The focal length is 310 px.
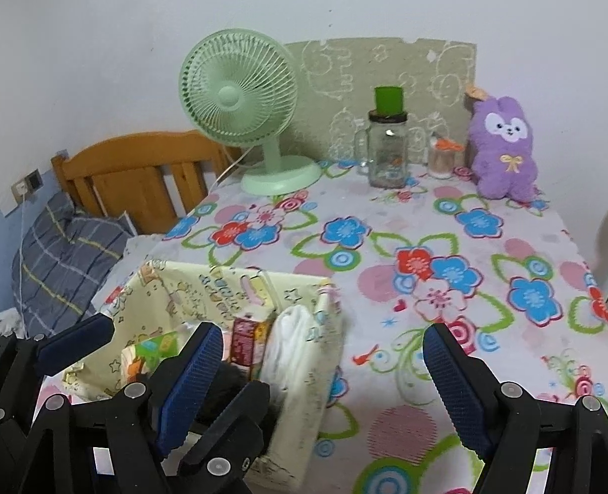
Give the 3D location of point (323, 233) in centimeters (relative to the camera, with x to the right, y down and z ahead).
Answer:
(2.9, -2.0, 46.4)

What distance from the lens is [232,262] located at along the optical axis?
0.436 meters

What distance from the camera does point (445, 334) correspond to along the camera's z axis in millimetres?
99

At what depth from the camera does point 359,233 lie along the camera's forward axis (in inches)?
17.72

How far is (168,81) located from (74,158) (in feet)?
1.986

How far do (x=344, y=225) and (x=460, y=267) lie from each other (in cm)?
18.9

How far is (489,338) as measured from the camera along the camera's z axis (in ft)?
0.885

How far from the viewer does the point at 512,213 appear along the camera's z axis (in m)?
0.444

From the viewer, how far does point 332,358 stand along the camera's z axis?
0.231 meters

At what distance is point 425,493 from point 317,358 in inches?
5.80

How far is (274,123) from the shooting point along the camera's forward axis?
0.491 meters

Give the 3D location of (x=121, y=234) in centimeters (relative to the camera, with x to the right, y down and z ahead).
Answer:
(-62.0, -4.1, 90.9)

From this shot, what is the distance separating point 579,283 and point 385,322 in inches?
11.41

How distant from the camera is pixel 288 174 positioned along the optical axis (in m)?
0.614

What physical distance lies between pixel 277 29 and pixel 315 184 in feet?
1.198

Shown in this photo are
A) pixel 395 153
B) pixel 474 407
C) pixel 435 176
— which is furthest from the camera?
pixel 435 176

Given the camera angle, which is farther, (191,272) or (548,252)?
(548,252)

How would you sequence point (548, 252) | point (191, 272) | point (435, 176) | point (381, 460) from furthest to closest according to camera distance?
point (435, 176) → point (548, 252) → point (191, 272) → point (381, 460)

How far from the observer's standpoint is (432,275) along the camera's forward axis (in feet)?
1.180

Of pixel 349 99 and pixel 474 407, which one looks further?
pixel 349 99

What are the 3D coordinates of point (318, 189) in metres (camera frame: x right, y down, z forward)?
(0.027, -0.110, 0.586)

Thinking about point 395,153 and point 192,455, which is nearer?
point 192,455

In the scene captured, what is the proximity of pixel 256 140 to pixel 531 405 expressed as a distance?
1.760ft
